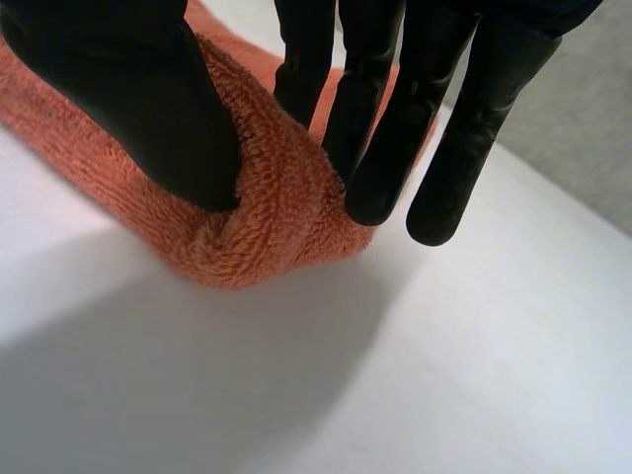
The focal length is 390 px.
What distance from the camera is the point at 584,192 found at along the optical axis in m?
0.565

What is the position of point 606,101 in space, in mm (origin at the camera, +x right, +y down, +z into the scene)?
(398, -180, 521)

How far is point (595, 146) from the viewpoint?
21.36 inches

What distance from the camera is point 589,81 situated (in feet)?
1.724

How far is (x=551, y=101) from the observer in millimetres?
554

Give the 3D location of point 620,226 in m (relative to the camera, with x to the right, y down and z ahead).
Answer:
(0.443, -0.010, 0.553)

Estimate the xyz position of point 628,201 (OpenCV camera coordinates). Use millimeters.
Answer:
(444, -45, 541)

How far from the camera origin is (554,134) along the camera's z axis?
22.19 inches

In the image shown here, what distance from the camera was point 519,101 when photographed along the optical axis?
57.2cm

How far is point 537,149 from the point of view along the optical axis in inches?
22.86

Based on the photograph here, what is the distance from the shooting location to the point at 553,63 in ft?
1.771

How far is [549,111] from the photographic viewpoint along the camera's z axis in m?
0.559
